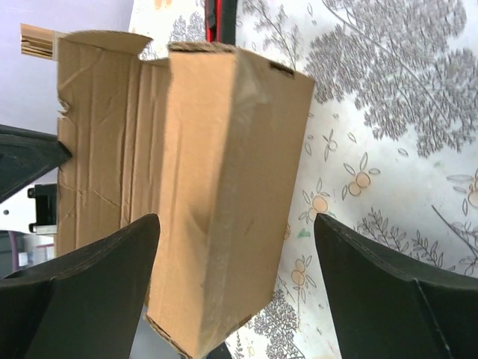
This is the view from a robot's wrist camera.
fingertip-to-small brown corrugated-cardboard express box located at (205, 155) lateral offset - left: 0.016 m
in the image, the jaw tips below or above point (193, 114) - below
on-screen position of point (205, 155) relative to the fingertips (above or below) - above
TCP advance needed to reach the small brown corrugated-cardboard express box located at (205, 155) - 0.027 m
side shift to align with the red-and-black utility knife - left: 0.016 m
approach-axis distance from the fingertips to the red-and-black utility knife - 0.212 m
